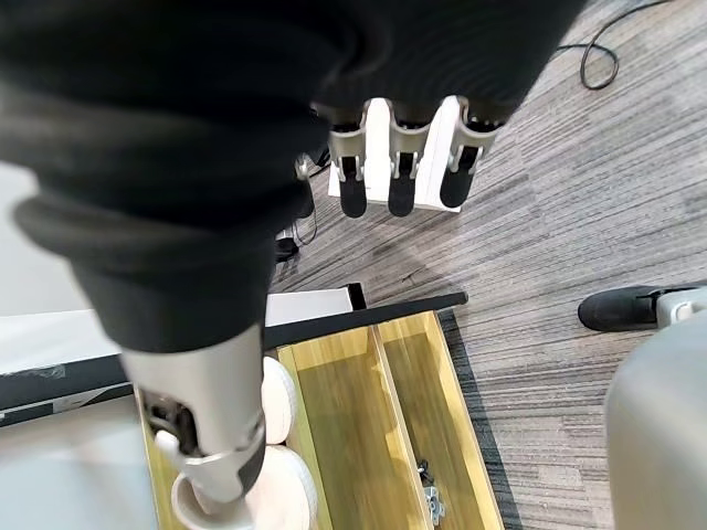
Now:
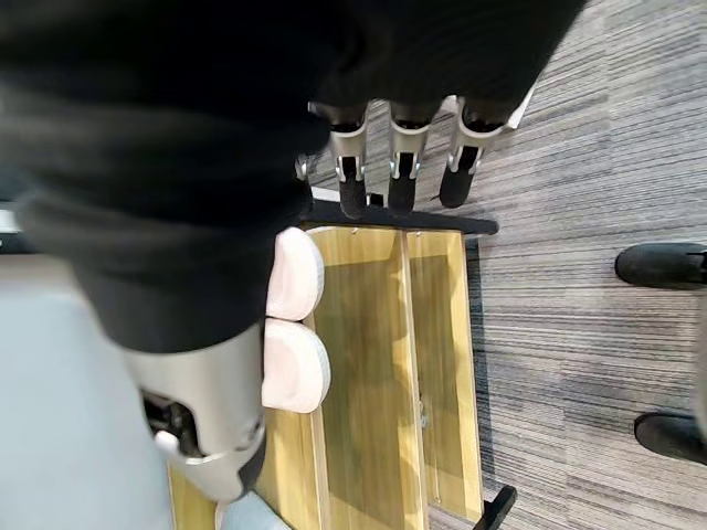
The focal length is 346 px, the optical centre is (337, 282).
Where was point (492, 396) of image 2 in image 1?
[506, 466]
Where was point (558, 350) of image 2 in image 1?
[555, 406]
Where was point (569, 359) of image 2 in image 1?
[568, 414]
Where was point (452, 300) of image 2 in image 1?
[440, 373]
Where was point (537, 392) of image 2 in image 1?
[548, 454]
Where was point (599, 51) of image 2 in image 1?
[510, 142]
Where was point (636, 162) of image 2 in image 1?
[568, 224]
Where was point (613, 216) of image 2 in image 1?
[564, 273]
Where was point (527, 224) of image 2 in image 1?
[491, 290]
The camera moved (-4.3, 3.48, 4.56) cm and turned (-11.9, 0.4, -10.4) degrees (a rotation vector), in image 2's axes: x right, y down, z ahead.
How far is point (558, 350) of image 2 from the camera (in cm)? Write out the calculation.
In image 1: (555, 406)
Lens distortion: small
With the camera's turn undone = (555, 406) rotated by (11.9, -0.4, 10.4) degrees = (521, 364)
Disparity in x = 521 - 558 = -37 px
Pixels from centre = 521 - 337 = 184 px
Depth = (focal length × move right - pixels from centre × move ahead) / disparity = (346 × (-4.3) - 184 × 4.56) / (-37) = (-1487.8 - 839.04) / (-37) = -2326.84 / (-37) = 62.9 cm
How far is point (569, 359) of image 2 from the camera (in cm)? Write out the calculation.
In image 1: (568, 414)
Lens distortion: small
With the camera's turn undone = (568, 414) rotated by (11.9, -0.4, 10.4) degrees = (530, 372)
Disparity in x = 530 - 569 = -39 px
Pixels from centre = 530 - 337 = 193 px
Depth = (focal length × move right - pixels from centre × move ahead) / disparity = (346 × (-4.3) - 193 × 4.56) / (-39) = (-1487.8 - 880.08) / (-39) = -2367.88 / (-39) = 60.7 cm
